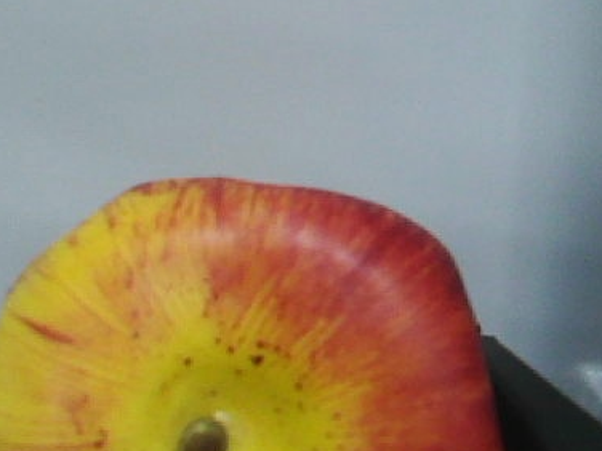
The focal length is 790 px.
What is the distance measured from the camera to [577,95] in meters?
0.181

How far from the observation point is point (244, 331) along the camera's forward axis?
89 millimetres

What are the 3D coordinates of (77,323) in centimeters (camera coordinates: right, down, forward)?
(-2.5, 1.1, 8.8)

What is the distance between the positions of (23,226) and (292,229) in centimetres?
13.1

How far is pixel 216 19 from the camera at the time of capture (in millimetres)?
178

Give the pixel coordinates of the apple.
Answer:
(244, 376)

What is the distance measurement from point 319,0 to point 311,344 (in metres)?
0.107

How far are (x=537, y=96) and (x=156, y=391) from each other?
12.7 centimetres

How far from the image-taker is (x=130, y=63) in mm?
183

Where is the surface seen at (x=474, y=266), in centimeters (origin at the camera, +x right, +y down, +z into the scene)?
(4.3, 1.0, 19.9)

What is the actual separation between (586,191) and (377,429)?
4.79 inches

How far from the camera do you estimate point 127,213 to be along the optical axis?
9.3 centimetres

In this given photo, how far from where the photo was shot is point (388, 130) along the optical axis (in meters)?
0.187

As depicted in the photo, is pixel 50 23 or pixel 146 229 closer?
pixel 146 229

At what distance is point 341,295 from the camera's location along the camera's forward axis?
9.0 centimetres

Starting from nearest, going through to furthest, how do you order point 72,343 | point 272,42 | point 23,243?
point 72,343 < point 272,42 < point 23,243

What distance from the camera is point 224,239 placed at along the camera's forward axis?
9.0 centimetres

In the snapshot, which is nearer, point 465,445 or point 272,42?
point 465,445
